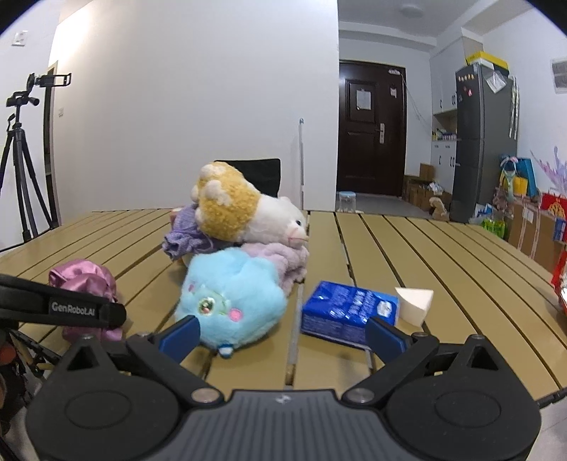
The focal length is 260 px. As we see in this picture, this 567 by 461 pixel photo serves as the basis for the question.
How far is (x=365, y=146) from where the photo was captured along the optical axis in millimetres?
3606

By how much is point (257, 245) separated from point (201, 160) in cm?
174.5

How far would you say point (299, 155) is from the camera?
167.1 centimetres

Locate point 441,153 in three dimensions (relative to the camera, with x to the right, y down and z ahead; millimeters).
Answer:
(2265, -1496, 3129)

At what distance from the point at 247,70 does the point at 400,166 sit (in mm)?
2960

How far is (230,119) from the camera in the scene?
1.624 metres

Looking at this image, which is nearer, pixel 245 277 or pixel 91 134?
pixel 245 277

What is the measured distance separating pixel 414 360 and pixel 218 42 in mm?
2135

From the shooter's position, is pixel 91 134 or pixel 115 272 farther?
pixel 91 134

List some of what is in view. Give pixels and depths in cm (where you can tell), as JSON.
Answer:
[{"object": "blue tissue pack", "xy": [346, 312], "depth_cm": 19.5}, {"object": "white wedge sponge", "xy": [415, 301], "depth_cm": 21.5}, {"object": "yellow-and-white plush", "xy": [245, 206], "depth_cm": 23.2}, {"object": "blue plush toy", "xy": [230, 298], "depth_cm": 18.6}, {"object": "tripod", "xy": [21, 170]}, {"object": "fridge", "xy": [482, 142], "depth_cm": 181.8}]

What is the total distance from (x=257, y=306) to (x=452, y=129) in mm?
4103

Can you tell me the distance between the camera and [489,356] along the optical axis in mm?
64

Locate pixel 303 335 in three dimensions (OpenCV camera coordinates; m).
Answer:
(0.015, 0.065, 0.209)

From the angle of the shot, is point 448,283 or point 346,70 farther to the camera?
point 346,70

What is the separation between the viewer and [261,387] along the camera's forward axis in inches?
6.23

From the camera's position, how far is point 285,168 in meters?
1.716

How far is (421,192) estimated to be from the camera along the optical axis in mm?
3096

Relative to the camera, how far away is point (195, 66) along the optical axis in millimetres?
1485
